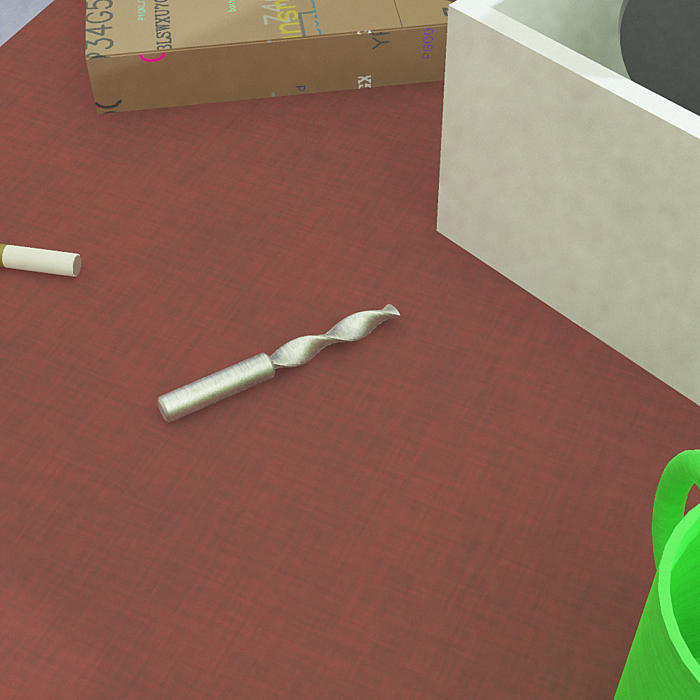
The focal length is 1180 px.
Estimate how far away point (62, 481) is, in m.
0.46
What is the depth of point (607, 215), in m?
0.47
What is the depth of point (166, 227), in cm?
56.2
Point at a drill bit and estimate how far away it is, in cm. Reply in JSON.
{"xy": [267, 365], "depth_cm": 48.9}
